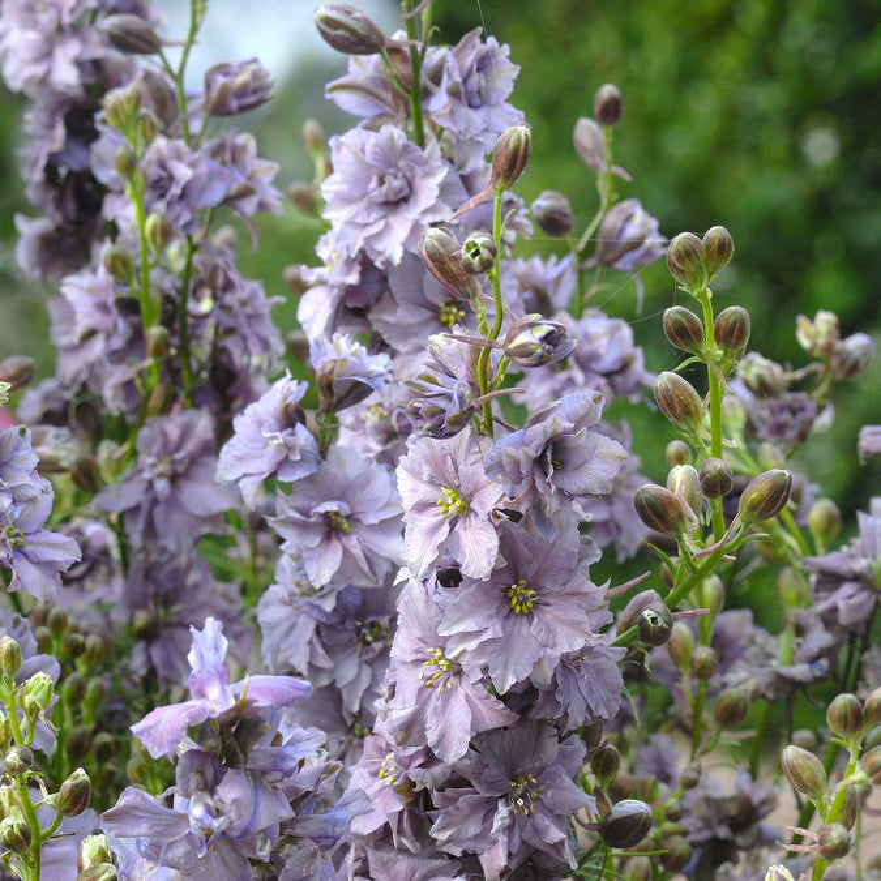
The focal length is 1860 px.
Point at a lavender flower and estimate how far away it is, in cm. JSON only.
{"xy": [448, 504], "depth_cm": 39.6}
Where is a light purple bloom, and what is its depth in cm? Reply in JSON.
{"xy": [212, 693], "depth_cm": 37.3}
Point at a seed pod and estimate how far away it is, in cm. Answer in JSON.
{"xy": [679, 401], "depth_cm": 42.5}
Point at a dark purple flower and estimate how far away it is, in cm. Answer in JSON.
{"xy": [384, 192], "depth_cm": 47.9}
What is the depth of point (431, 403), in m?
0.394
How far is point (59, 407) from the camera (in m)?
0.602
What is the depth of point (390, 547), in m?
0.464
